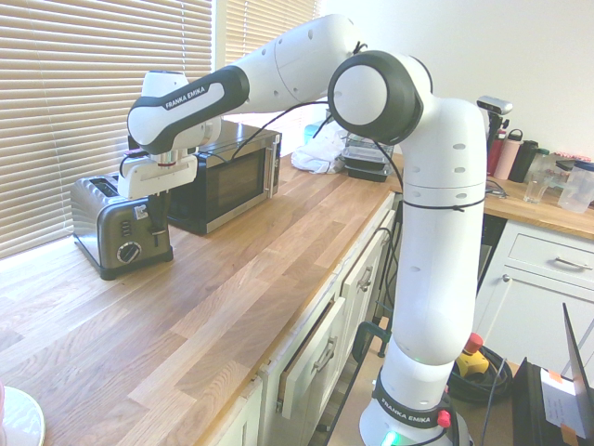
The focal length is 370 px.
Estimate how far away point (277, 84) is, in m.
0.55
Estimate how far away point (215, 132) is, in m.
0.73
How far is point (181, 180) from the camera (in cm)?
87.1
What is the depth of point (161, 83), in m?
0.70
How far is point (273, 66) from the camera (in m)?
0.54
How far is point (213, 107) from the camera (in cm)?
56.8
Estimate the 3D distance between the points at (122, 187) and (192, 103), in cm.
28.1
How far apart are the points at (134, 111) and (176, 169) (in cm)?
23.1
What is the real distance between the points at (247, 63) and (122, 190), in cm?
38.4
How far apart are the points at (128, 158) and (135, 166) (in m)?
0.02
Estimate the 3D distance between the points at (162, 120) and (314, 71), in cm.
26.6
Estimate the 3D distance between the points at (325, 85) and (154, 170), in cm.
43.6
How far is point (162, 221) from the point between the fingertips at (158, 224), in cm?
1.6
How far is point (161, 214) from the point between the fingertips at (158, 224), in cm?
3.5
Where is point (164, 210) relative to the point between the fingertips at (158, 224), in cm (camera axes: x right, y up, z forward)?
2.1, 3.3, -1.5
